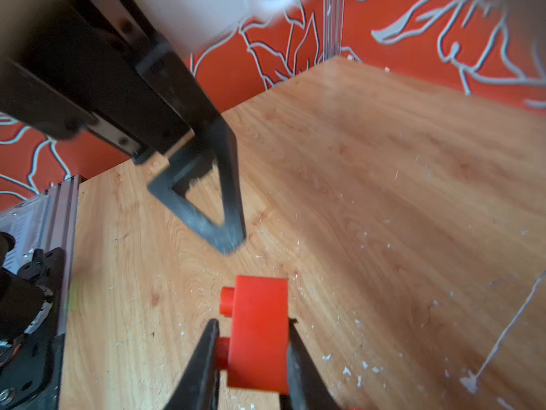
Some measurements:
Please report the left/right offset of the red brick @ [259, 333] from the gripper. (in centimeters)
0.3 cm right
